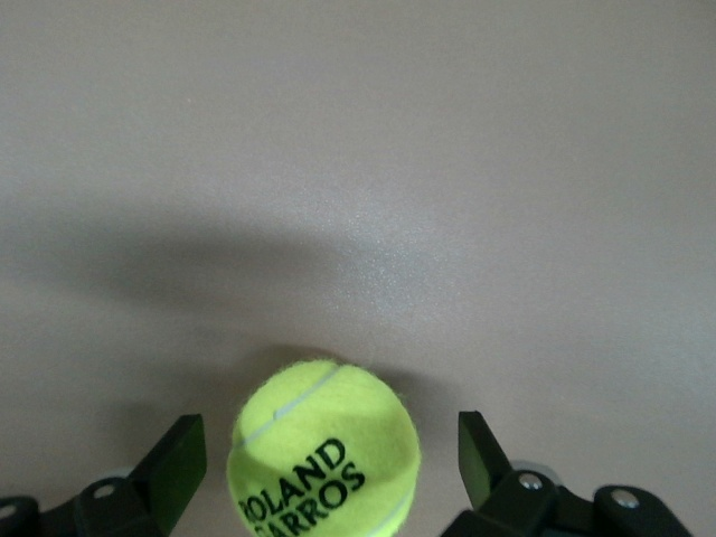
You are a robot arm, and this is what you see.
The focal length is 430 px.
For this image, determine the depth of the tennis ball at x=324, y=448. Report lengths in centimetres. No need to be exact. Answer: About 13 cm.
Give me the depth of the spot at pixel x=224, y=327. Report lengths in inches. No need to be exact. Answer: About 7 in.
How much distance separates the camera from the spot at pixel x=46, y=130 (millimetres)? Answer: About 170 mm.
